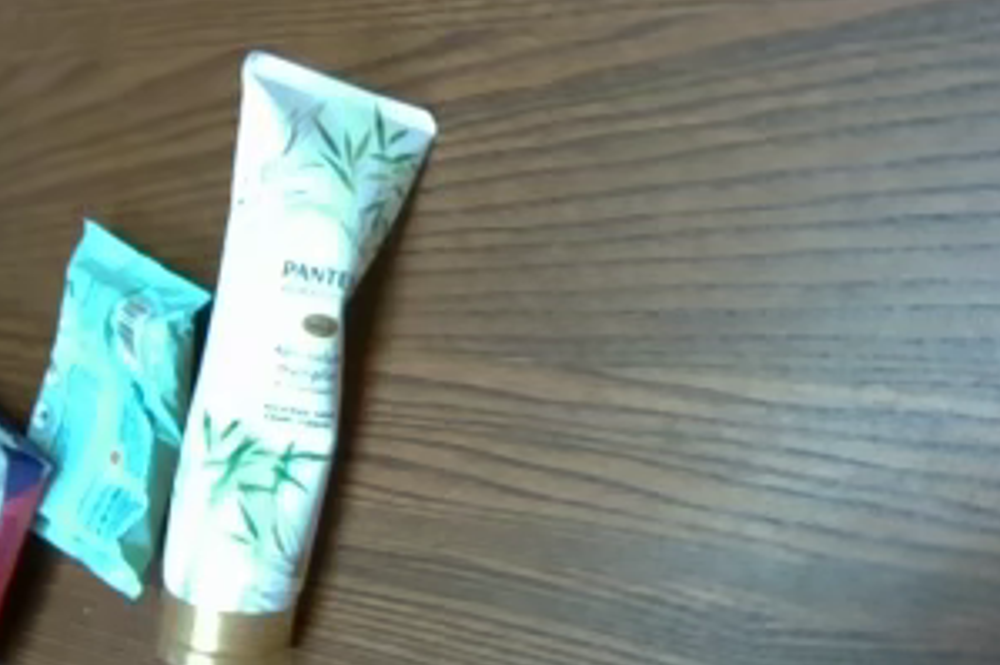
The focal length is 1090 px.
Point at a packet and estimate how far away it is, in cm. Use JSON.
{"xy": [105, 422], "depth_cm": 42.6}
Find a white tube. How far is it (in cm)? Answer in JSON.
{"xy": [329, 142], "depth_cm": 36.7}
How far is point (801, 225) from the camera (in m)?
0.340
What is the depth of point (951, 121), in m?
0.323
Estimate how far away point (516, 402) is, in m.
0.378
